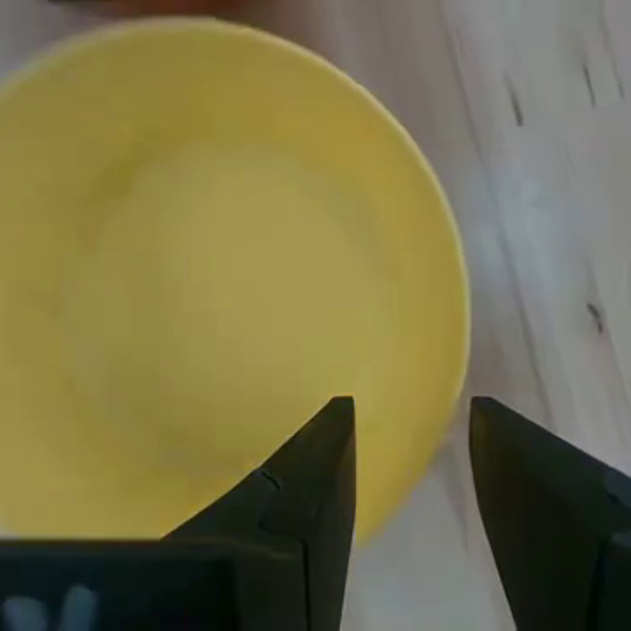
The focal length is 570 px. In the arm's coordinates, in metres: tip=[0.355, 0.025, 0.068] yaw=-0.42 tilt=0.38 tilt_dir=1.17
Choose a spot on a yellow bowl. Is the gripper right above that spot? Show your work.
Yellow bowl: pixel (183, 269)
Going straight down, the gripper lands at: (408, 407)
Offset right in the image ≈ -0.061 m
Offset up in the image ≈ 0.034 m
Image right, in the arm's axes = (cos(yaw), sin(yaw)) = (cos(-0.42), sin(-0.42)) = (0.913, -0.408)
Image up, in the arm's axes = (-sin(yaw), cos(yaw)) = (0.408, 0.913)
Move = offset right * image right + offset up * image up = -0.061 * (0.913, -0.408) + 0.034 * (0.408, 0.913) = (-0.042, 0.056) m
Target = tip + move = (0.355, 0.025) + (-0.042, 0.056) = (0.313, 0.081) m
Length of the move = sqrt((-0.042)^2 + 0.056^2) = 0.070 m
Lined up (within 0.02 m)? 0.070 >= 0.02, so no
